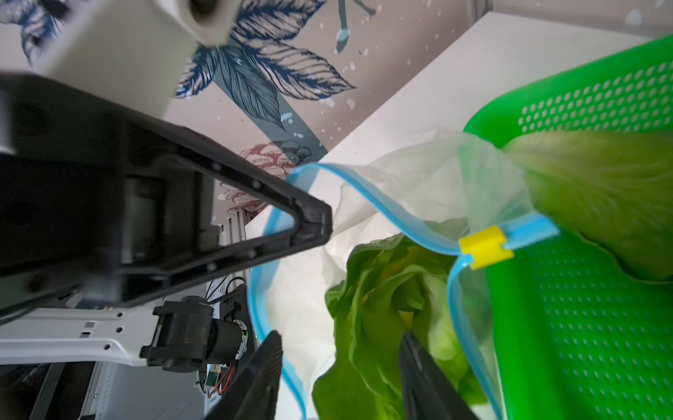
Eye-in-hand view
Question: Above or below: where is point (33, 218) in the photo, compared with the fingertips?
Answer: Above.

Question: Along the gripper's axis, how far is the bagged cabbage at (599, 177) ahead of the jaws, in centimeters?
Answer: 12.4 cm.

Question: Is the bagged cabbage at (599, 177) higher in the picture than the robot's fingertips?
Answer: Yes.

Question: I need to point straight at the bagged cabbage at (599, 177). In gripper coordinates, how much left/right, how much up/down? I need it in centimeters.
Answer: Right 21.5 cm / up 2.2 cm.

